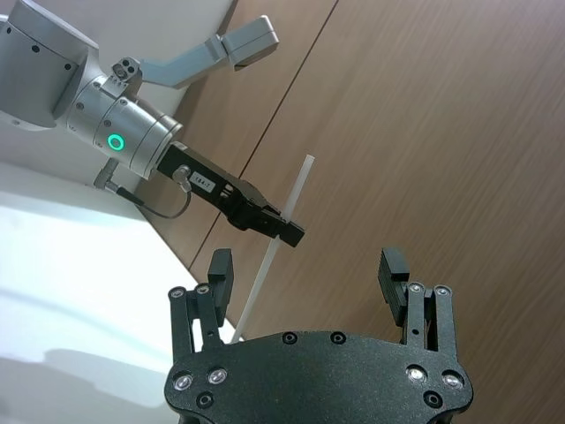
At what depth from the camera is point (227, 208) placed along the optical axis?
0.355m

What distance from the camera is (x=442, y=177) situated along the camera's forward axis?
47.8 centimetres

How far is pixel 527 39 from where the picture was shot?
0.459 metres

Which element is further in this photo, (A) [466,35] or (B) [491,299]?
(A) [466,35]

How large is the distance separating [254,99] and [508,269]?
0.638 m

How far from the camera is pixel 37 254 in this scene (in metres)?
0.560

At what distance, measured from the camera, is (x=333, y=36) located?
2.299 feet

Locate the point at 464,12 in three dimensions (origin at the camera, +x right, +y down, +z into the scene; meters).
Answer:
(0.277, -0.305, 0.526)

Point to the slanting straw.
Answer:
(260, 280)

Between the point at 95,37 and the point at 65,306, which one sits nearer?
the point at 65,306

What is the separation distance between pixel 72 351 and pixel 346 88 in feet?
1.915

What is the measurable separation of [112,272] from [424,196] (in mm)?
550

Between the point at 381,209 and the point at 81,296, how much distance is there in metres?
0.469

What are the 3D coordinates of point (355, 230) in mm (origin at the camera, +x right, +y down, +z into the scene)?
(111, 28, 542)

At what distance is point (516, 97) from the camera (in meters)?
0.447

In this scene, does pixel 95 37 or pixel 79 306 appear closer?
pixel 79 306

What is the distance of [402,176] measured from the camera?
0.517m

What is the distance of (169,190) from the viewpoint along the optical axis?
103.5 centimetres
